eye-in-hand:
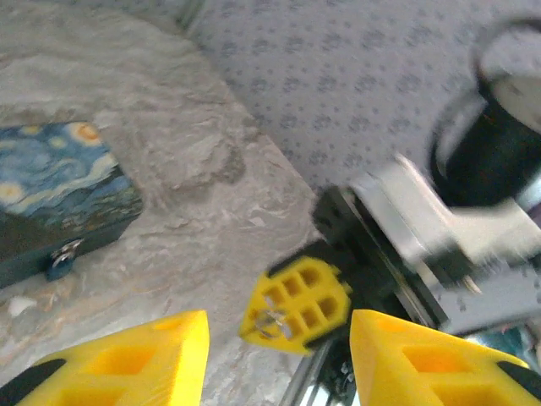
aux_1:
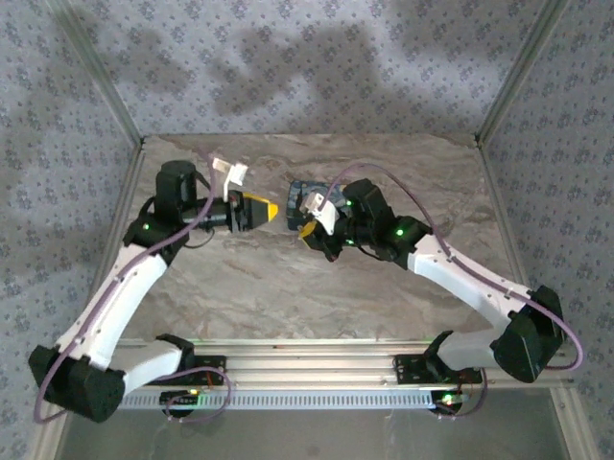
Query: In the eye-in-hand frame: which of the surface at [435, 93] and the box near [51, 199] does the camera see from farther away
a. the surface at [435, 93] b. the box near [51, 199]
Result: a.
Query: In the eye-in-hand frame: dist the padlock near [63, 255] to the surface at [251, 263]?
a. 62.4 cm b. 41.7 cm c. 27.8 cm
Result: c.
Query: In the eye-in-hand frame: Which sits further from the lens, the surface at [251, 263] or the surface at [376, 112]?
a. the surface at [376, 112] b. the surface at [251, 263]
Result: a.
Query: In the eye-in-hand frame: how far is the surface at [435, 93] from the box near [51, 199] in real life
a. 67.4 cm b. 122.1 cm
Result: a.
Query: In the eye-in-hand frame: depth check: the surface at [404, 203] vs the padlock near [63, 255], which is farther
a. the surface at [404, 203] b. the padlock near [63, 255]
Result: b.
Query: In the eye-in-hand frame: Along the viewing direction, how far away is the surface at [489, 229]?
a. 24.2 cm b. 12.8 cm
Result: b.
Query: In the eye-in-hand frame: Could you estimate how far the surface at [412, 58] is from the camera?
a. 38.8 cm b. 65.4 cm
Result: b.
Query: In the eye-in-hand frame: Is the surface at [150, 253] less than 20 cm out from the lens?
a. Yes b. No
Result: b.
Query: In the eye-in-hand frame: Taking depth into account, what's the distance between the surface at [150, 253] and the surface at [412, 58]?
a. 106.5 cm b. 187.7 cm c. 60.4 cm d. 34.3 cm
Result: c.
